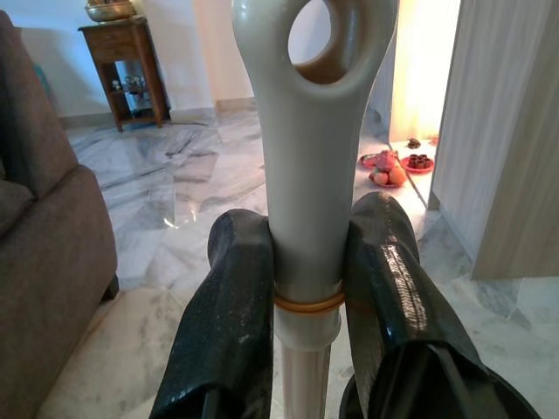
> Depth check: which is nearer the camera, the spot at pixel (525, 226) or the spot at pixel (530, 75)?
The spot at pixel (530, 75) is nearer.
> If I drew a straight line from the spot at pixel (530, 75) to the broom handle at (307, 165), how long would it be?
Close to 92.8 cm.
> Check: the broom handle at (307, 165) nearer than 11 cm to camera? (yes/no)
Yes
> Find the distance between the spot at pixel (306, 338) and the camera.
Close to 10.5 cm.
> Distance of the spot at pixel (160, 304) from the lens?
112.7 cm or so.
